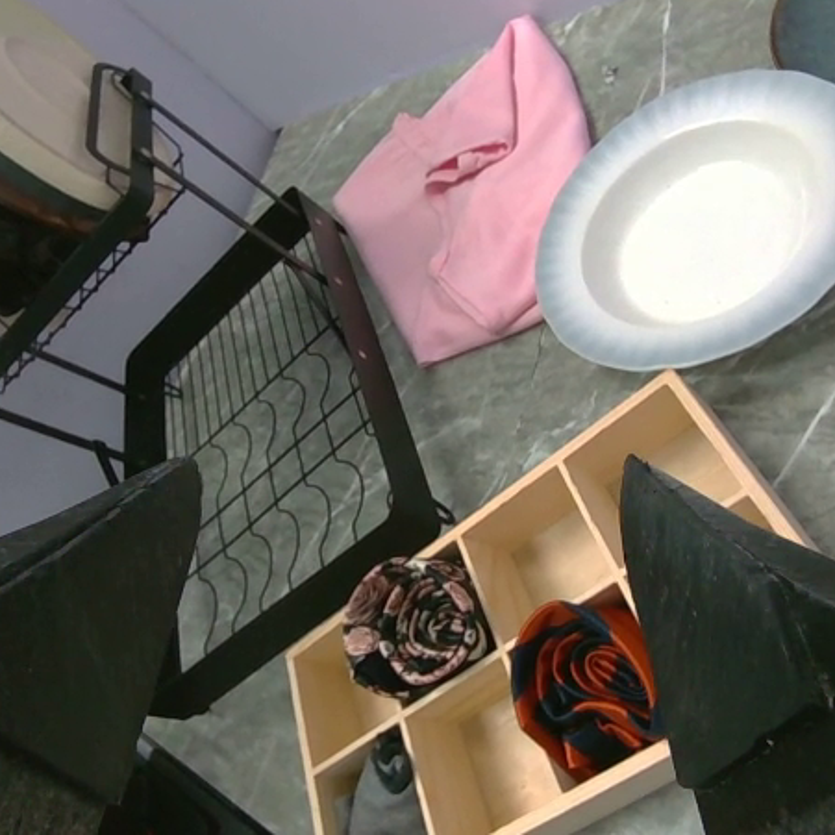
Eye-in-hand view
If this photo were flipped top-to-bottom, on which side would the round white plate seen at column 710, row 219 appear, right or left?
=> right
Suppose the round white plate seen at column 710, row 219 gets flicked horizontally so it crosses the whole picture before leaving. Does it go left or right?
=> left
